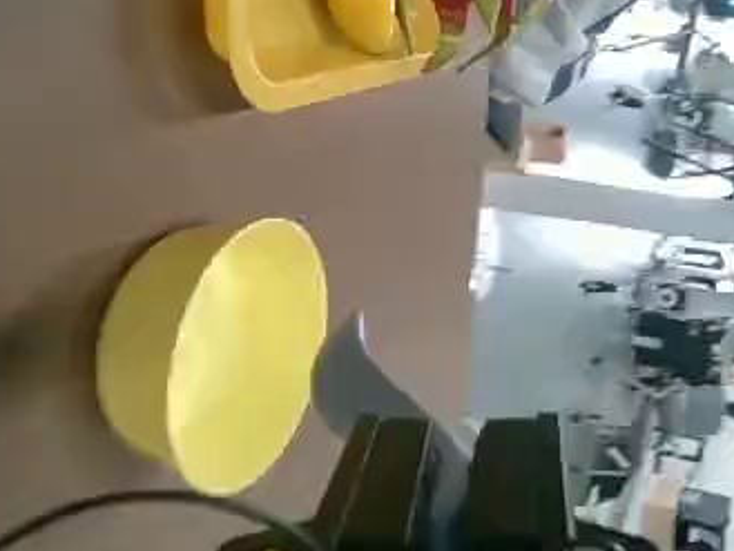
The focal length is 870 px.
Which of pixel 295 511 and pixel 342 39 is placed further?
pixel 295 511

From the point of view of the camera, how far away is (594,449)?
5.523m

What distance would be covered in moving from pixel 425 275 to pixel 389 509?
0.557 metres

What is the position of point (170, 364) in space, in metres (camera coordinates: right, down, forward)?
(-0.070, 0.032, 0.337)

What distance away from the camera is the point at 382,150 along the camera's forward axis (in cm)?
56.9

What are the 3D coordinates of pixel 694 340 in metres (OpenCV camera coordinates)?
(2.218, 0.453, 5.665)

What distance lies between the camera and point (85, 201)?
1.156ft

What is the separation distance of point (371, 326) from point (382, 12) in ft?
0.762

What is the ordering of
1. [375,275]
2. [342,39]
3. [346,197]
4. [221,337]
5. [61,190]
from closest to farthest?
[61,190]
[221,337]
[342,39]
[346,197]
[375,275]

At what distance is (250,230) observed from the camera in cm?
37.4

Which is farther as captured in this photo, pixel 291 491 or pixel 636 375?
pixel 636 375

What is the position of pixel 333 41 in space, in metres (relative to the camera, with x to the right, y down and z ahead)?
(-0.018, -0.128, 0.472)

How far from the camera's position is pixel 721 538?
97.50 inches

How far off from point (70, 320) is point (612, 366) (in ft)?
19.164

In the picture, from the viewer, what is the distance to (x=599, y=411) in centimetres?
572.3

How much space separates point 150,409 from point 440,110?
370 millimetres

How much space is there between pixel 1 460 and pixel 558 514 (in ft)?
0.901

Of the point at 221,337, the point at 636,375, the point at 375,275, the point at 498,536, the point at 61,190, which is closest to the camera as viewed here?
the point at 498,536

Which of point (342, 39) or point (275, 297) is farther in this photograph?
point (342, 39)

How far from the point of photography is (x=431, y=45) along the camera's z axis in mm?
496

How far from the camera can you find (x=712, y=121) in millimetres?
2218

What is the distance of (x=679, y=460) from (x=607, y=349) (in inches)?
36.41

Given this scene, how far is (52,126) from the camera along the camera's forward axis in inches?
13.00
